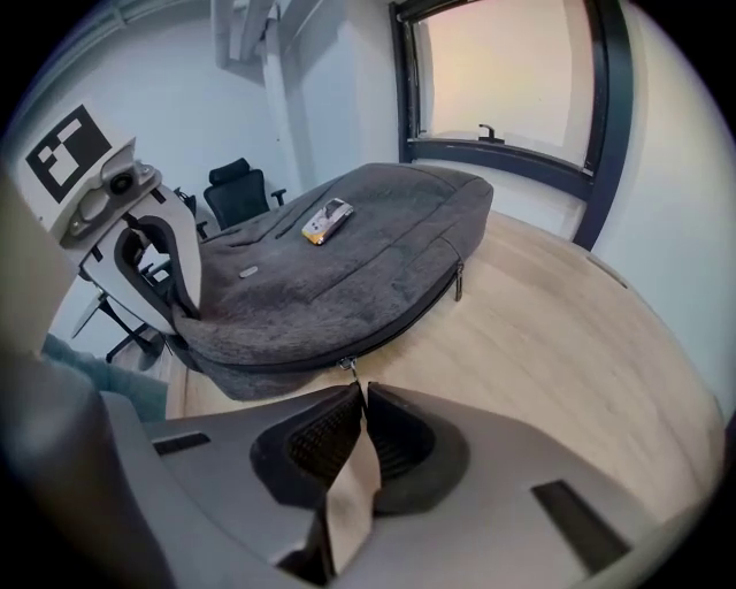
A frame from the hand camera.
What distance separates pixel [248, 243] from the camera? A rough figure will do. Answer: Looks like 24 cm.
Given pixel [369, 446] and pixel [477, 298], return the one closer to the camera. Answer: Pixel [369, 446] is nearer.
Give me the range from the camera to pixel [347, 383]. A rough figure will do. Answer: Somewhere near 12 cm.
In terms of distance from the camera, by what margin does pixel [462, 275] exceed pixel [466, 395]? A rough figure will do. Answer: Depth difference is 9 cm.
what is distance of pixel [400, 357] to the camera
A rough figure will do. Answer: Around 13 cm.
